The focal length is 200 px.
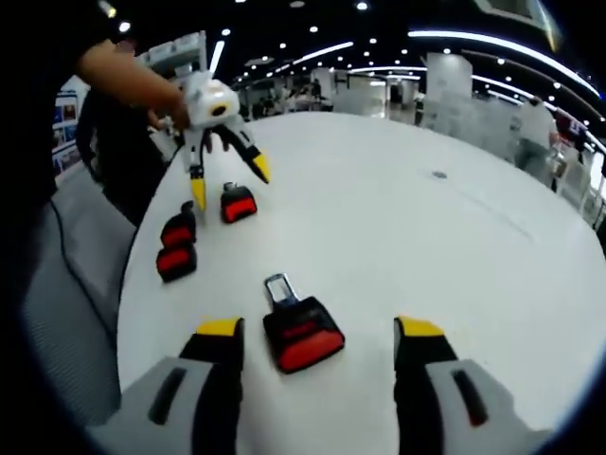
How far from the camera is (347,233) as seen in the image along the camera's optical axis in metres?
0.238

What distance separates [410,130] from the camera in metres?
0.782

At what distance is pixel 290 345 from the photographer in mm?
114

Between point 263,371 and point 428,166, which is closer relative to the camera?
point 263,371

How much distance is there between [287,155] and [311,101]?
211.20 inches

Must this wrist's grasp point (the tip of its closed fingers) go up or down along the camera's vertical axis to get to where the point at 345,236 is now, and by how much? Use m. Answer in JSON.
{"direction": "up", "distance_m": 0.057}

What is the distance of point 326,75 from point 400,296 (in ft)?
20.725

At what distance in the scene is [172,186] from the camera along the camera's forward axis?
0.462 metres

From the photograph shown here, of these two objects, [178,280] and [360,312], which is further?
[178,280]

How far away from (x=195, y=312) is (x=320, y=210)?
0.676 feet

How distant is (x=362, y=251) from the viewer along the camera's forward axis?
0.701 ft

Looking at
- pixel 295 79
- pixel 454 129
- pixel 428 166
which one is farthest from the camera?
pixel 295 79

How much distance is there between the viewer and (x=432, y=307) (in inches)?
5.84

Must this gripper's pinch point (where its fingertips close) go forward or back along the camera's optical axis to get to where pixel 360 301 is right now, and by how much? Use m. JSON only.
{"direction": "forward", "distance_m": 0.040}

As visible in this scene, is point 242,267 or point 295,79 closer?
point 242,267

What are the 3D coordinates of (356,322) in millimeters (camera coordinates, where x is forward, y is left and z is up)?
(151, -39, -74)

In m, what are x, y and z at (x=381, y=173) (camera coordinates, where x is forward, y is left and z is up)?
(0.372, -0.144, 0.118)

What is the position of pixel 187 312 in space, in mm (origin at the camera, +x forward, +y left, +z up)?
(164, 123, -80)

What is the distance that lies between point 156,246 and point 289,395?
11.31 inches

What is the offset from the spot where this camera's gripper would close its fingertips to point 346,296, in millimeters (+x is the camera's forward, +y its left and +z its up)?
(47, -29, 5)

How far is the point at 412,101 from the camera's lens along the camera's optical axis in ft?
12.579

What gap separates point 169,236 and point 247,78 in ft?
21.141

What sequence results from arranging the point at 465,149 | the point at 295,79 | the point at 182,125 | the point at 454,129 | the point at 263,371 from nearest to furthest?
the point at 263,371 < the point at 182,125 < the point at 465,149 < the point at 454,129 < the point at 295,79

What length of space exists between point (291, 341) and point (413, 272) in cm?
13.9

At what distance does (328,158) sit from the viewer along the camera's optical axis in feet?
1.509

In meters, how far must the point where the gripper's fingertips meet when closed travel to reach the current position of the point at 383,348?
0.060

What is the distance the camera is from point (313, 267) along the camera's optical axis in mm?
202
